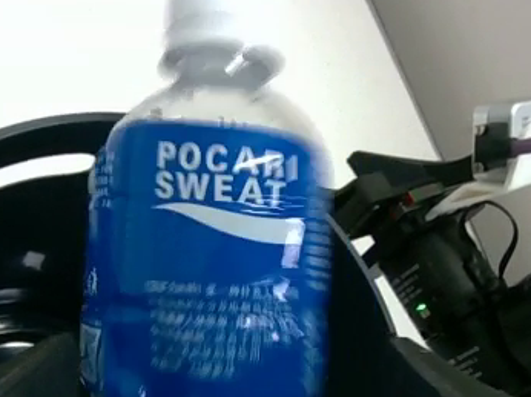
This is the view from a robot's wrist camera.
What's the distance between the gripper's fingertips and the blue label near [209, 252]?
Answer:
0.035 meters.
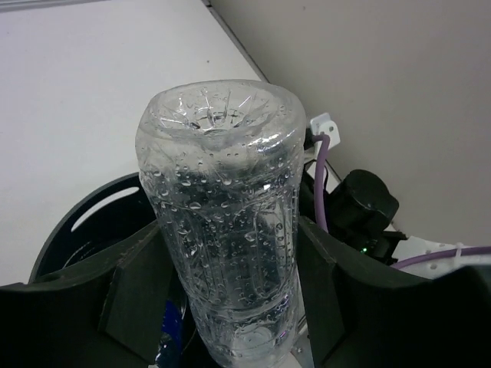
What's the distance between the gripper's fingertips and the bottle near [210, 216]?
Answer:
0.043 meters.
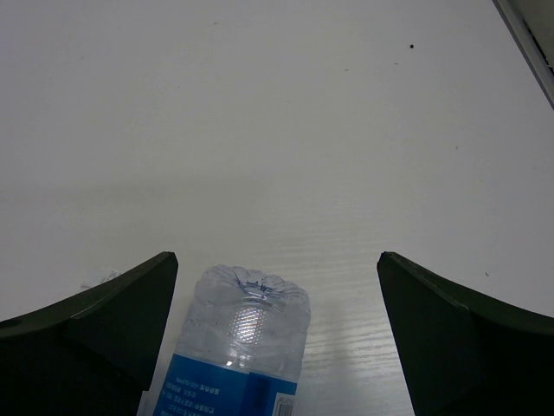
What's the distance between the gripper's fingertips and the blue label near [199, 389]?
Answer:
0.060 meters.
